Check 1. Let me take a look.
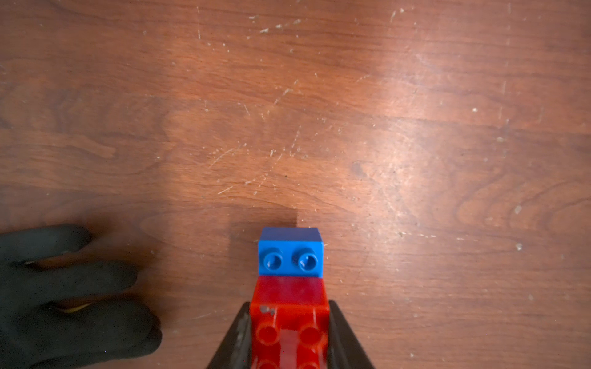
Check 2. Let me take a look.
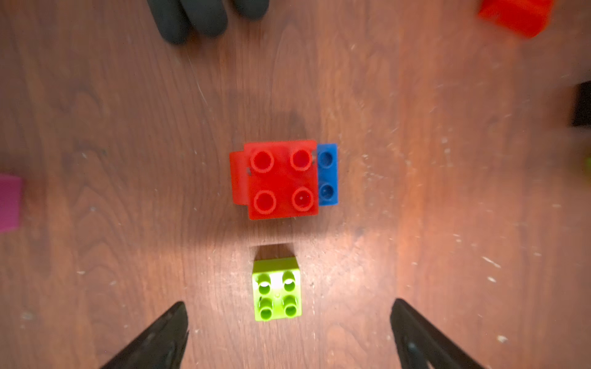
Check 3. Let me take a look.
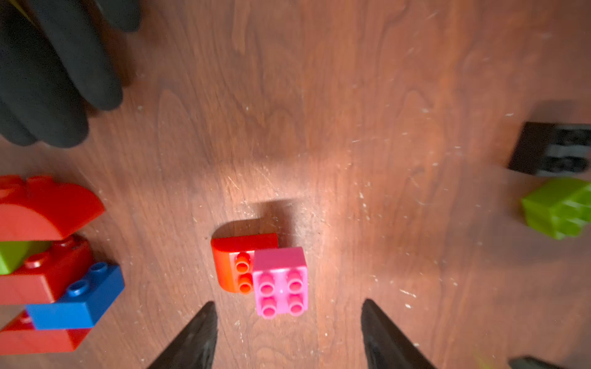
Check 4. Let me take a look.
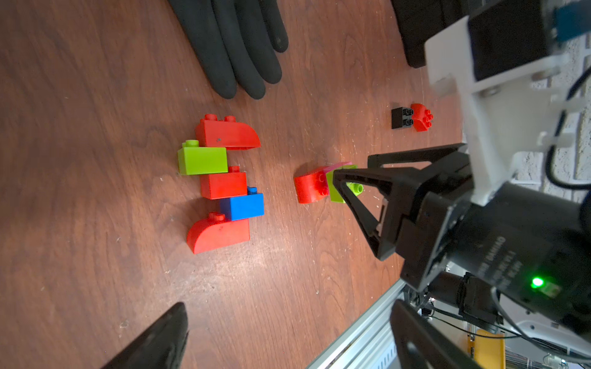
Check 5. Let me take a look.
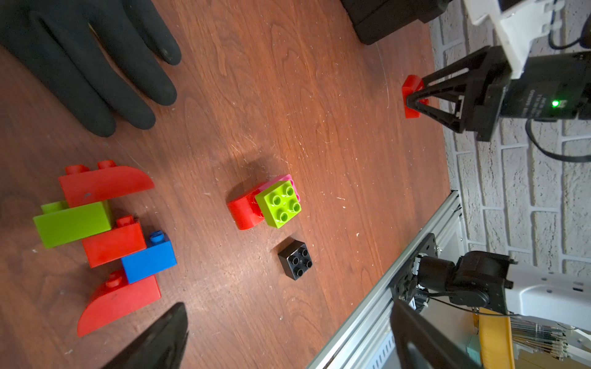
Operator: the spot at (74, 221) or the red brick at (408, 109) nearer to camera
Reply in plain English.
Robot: Of the spot at (74, 221) and the red brick at (408, 109), the one in front from the camera's view is the spot at (74, 221).
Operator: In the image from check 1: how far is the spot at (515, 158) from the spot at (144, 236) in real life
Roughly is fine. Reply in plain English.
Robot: From the spot at (144, 236) to the spot at (515, 158) it is 25 centimetres.
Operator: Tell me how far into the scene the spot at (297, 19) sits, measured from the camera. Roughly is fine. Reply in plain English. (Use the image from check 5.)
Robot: The spot at (297, 19) lies at roughly 27 centimetres from the camera.
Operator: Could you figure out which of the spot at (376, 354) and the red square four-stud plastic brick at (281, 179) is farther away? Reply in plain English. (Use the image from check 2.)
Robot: Ranking the spot at (376, 354) and the red square four-stud plastic brick at (281, 179) by depth, the farther comes out as the spot at (376, 354).
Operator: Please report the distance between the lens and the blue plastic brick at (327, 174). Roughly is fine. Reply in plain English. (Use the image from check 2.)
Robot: Measured from the camera, the blue plastic brick at (327, 174) is 11 centimetres away.
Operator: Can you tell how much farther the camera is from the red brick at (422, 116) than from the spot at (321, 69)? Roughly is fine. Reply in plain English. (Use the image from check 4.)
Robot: The red brick at (422, 116) is more remote from the camera than the spot at (321, 69) by 14 centimetres.
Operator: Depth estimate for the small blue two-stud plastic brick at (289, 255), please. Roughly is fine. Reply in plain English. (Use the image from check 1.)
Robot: The range from the camera to the small blue two-stud plastic brick at (289, 255) is 9 centimetres.
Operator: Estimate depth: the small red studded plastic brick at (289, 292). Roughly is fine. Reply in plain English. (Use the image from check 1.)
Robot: The small red studded plastic brick at (289, 292) lies at roughly 9 centimetres from the camera.
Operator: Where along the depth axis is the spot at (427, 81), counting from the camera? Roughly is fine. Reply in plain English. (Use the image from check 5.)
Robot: The estimated depth of the spot at (427, 81) from the camera is 30 centimetres.
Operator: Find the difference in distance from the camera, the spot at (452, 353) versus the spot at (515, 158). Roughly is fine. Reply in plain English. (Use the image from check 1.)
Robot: Subtracting the depth of the spot at (515, 158) from that of the spot at (452, 353) gives 3 centimetres.
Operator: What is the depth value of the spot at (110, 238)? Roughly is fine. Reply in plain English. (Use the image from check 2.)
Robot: The spot at (110, 238) has a depth from the camera of 14 centimetres.
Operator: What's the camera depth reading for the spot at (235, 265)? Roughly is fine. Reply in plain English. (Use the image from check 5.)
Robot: The spot at (235, 265) lies at roughly 23 centimetres from the camera.
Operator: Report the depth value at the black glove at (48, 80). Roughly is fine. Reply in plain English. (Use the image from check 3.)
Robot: The estimated depth of the black glove at (48, 80) from the camera is 10 centimetres.
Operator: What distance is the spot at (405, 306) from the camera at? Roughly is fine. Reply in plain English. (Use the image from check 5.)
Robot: The camera is separated from the spot at (405, 306) by 9 centimetres.
